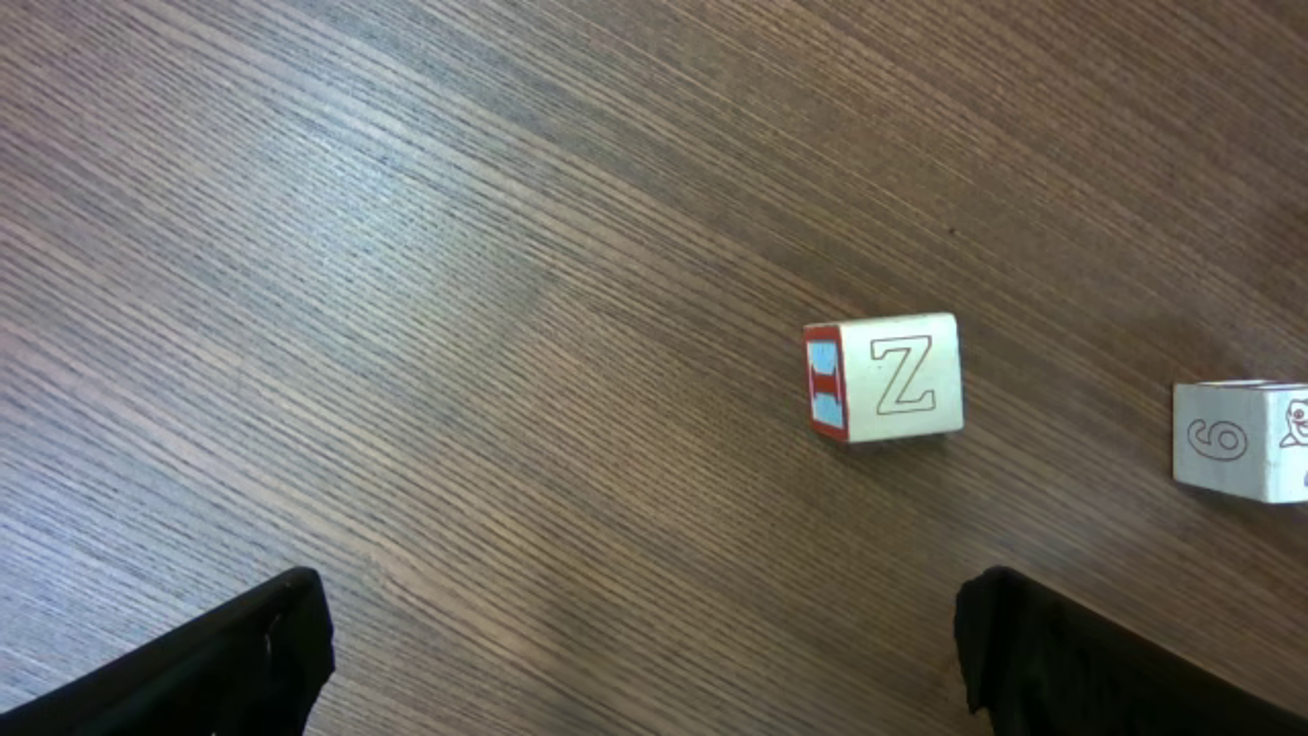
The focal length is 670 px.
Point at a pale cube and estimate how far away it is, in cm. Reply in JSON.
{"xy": [883, 360], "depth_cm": 16.3}
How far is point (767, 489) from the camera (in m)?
0.193
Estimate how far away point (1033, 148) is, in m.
0.197
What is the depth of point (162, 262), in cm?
17.6
